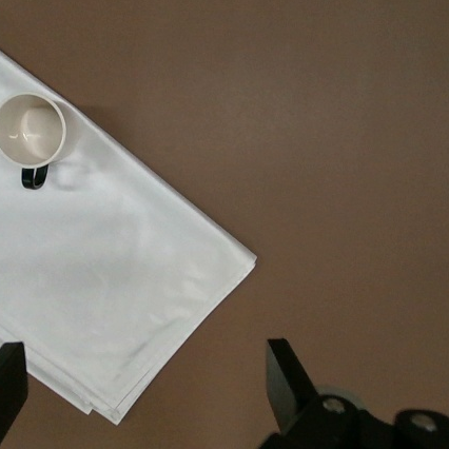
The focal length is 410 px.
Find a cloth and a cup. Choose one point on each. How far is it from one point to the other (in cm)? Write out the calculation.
Cloth: at (98, 269), depth: about 61.0 cm
Cup: at (30, 122), depth: about 59.0 cm
Gap across the image: about 23.6 cm
Depth gap = 61.0 - 59.0 = 2.0 cm
Distance = sqrt(gap across the image^2 + depth gap^2) = sqrt(23.6^2 + 2.0^2) = 23.7 cm
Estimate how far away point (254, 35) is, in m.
0.572
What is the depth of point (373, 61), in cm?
57.3
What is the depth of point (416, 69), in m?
0.573
